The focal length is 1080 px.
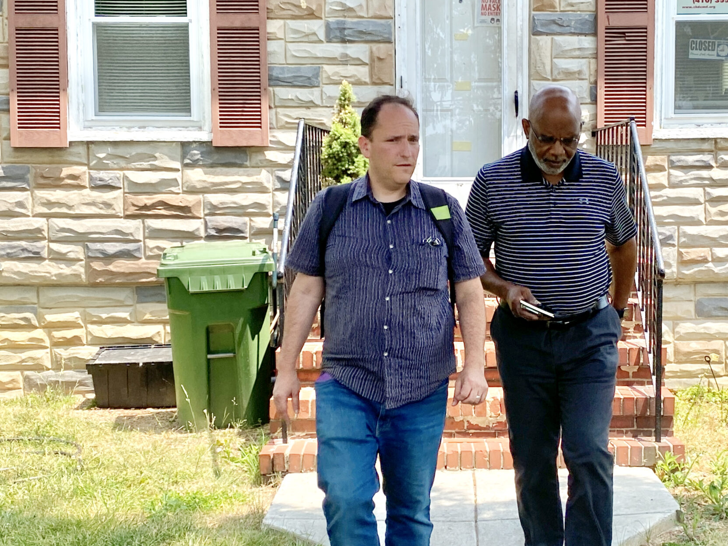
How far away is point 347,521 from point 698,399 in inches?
195

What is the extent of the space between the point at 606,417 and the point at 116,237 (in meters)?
5.24

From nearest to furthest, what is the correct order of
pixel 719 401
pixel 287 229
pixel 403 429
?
1. pixel 403 429
2. pixel 287 229
3. pixel 719 401

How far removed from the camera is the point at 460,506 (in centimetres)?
499

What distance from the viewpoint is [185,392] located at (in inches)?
266

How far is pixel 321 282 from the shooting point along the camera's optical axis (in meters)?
3.45

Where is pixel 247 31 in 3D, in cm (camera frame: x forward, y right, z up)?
(791, -84, 175)

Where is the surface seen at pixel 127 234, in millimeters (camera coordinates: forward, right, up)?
(8022, -1739, 278)

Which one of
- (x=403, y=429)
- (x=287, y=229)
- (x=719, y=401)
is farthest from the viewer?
(x=719, y=401)

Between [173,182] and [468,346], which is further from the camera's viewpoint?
[173,182]

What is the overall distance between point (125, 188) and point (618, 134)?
3.57 meters

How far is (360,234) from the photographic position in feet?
11.1

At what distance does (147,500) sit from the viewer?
5.17m

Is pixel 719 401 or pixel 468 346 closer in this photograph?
pixel 468 346

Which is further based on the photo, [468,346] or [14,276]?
[14,276]

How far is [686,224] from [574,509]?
15.9ft

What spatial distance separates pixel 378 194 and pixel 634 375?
3.08m

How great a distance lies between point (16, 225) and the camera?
8040 mm

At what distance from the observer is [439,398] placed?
3431mm

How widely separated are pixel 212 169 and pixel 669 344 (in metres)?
3.63

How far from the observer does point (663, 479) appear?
5.39 meters

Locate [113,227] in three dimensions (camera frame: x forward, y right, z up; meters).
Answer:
(8.02, -1.84, 0.33)

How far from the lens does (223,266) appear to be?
6632 millimetres
